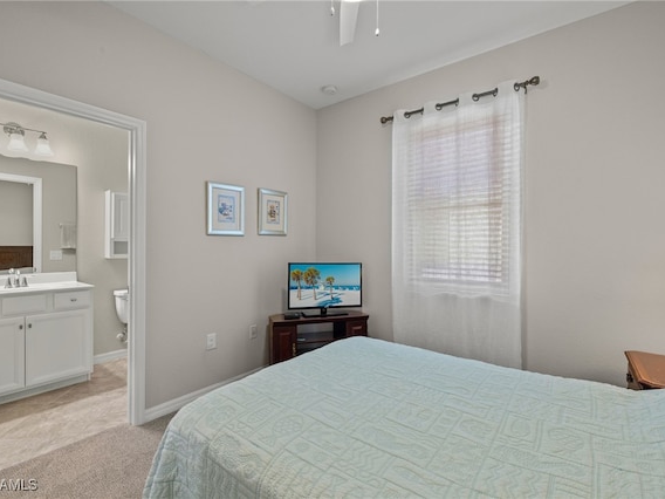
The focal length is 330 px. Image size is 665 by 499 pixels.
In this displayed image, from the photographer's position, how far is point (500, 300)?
7.98ft

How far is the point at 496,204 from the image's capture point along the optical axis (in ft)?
8.07

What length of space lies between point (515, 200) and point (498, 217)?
0.53 ft

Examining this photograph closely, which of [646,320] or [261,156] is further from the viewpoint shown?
[261,156]

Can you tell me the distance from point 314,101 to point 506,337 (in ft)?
9.22

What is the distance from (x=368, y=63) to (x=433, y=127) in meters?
0.75

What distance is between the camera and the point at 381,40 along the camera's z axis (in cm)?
244

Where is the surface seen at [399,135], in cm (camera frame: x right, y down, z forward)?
(59, -100, 293)

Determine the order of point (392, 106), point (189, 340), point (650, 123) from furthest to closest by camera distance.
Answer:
point (392, 106) > point (189, 340) > point (650, 123)

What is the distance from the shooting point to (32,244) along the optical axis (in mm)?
3337

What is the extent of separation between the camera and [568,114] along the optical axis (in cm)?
222

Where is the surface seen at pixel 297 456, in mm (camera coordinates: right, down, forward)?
(-99, 594, 956)

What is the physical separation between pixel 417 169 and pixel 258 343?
2.14 metres

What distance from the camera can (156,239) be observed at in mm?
2363

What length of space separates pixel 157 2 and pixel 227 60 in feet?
2.26

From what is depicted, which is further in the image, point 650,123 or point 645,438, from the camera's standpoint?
point 650,123

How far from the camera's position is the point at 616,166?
6.80ft

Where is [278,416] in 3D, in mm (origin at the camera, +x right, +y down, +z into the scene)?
(-191, 585, 1166)

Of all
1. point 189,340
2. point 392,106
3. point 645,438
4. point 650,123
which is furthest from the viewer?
point 392,106

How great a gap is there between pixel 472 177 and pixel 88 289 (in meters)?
3.57

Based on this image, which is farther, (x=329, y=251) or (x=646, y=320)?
(x=329, y=251)

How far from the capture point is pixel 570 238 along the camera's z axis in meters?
2.22

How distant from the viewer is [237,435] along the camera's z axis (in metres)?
1.07
